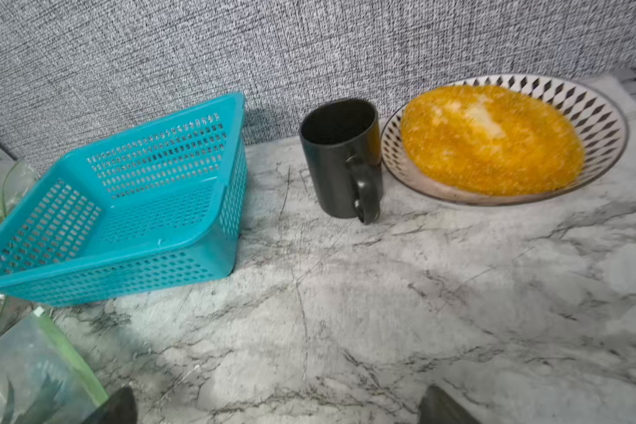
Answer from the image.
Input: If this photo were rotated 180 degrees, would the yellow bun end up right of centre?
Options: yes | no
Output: no
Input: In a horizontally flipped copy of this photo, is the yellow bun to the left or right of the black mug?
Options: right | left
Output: left
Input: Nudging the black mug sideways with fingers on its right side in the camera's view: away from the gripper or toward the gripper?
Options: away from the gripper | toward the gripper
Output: toward the gripper
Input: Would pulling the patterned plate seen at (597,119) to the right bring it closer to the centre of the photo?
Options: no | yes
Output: no
